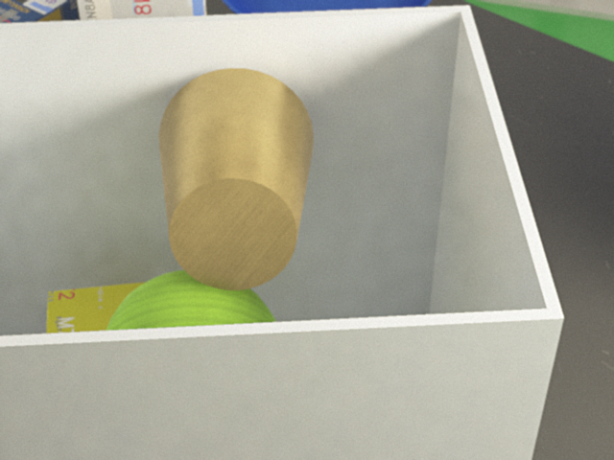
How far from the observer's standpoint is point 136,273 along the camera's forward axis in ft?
2.13

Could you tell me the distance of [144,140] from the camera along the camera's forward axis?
0.58 m

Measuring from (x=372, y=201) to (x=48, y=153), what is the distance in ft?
0.57

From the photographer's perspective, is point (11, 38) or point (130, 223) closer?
point (11, 38)

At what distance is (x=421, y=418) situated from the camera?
43.6cm

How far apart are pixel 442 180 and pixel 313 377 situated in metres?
0.23

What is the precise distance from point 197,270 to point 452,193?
0.526ft

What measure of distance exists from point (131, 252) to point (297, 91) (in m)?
0.14

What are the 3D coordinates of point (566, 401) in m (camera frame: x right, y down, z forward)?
(0.148, 0.097, 0.650)

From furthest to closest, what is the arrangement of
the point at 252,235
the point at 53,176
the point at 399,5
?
1. the point at 399,5
2. the point at 53,176
3. the point at 252,235

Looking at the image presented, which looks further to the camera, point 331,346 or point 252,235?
point 252,235

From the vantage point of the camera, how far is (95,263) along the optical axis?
64.2cm

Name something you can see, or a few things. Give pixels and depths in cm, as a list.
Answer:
- cup [234,175]: 47.4 cm

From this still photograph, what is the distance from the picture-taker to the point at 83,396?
414mm

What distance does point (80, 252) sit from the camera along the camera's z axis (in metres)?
0.64

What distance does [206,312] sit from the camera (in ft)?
1.60

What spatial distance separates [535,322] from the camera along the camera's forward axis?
402 mm

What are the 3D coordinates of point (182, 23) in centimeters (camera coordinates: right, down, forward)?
(-5.8, -9.7, 53.7)
